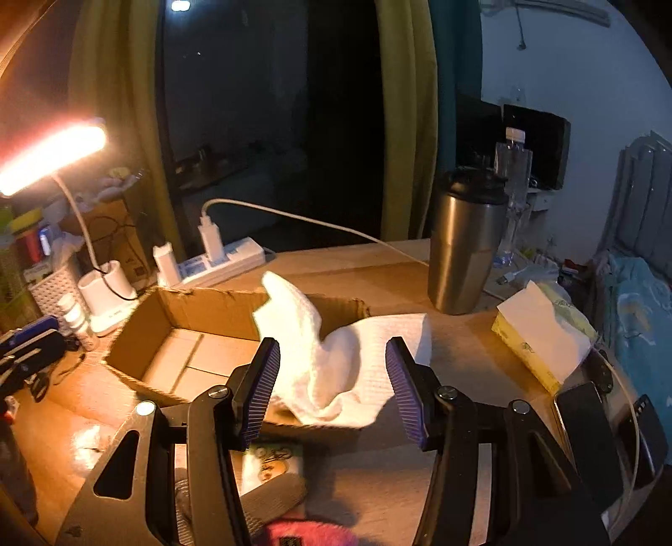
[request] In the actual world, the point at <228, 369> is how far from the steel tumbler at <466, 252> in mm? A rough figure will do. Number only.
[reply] 285
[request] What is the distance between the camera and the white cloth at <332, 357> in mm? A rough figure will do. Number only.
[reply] 189
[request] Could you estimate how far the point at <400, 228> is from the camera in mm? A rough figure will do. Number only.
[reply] 885
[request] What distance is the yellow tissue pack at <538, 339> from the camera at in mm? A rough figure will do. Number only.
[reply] 193
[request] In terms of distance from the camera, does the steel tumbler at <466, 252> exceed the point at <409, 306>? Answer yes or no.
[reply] no
